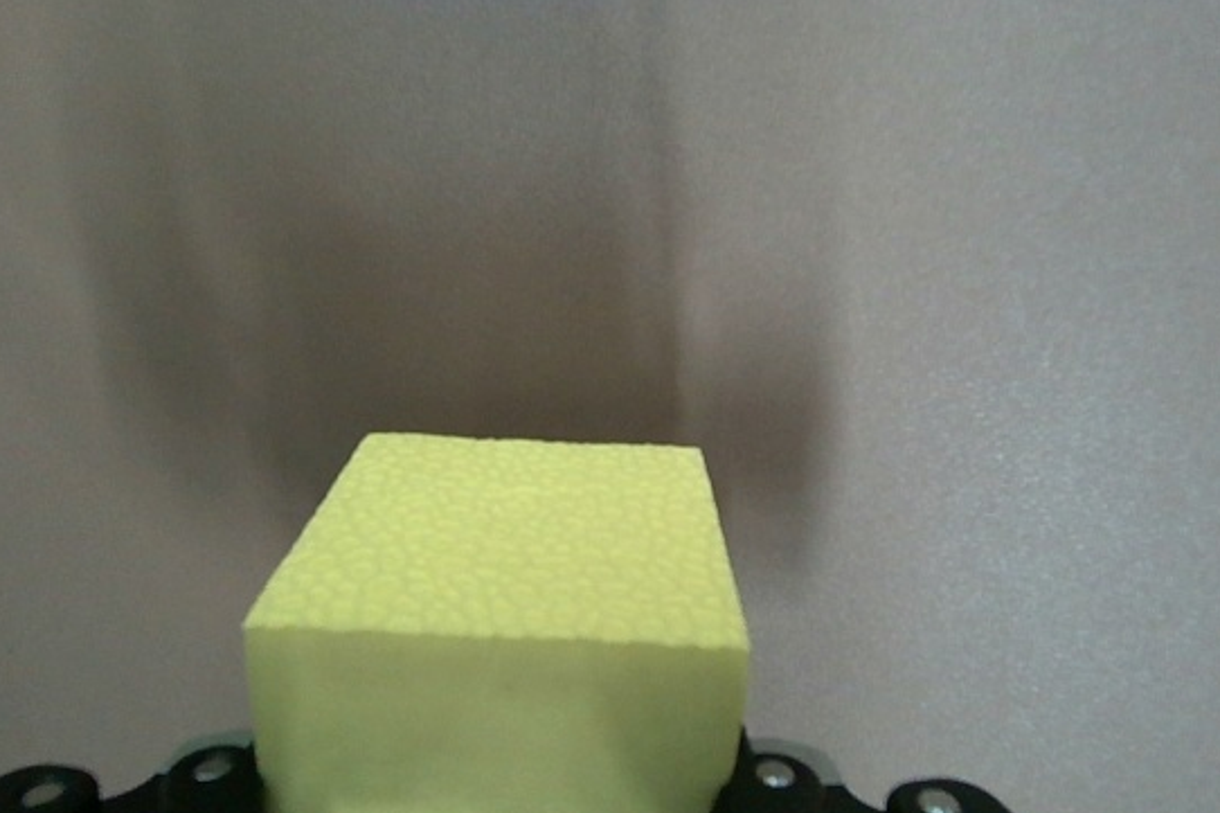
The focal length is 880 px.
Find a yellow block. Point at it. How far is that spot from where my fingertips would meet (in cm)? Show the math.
Where the fingertips would meet: pixel (519, 718), depth ≈ 16.4 cm
Yellow block: pixel (500, 636), depth ≈ 10.3 cm
Ahead = object depth − fingertip depth = 10.3 − 16.4 = -6.1 cm
Right of the fingertips ≈ 0.2 cm
Down from the fingertips ≈ -3.3 cm
Total distance = √(ahead² + right² + down²) = √((-6.1)² + 0.2² + (-3.3)²) = 6.9 cm
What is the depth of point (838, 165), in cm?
14.9
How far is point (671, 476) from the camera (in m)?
0.144
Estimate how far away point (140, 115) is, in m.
0.175
